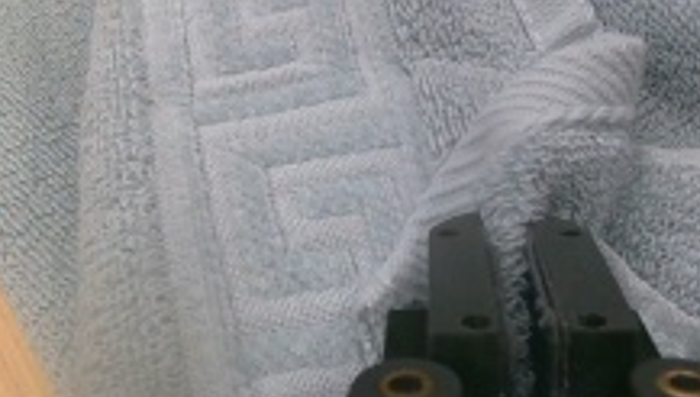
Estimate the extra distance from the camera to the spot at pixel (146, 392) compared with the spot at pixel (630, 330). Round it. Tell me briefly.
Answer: Just about 0.03 m.
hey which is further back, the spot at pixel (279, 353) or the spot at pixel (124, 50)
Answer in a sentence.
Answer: That would be the spot at pixel (124, 50).
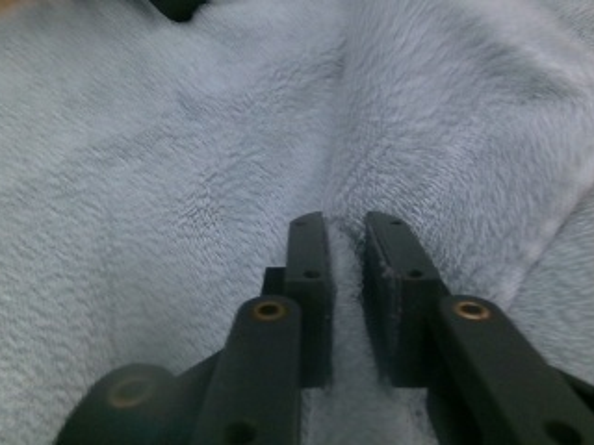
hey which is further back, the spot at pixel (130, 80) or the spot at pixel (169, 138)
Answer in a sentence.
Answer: That would be the spot at pixel (130, 80).
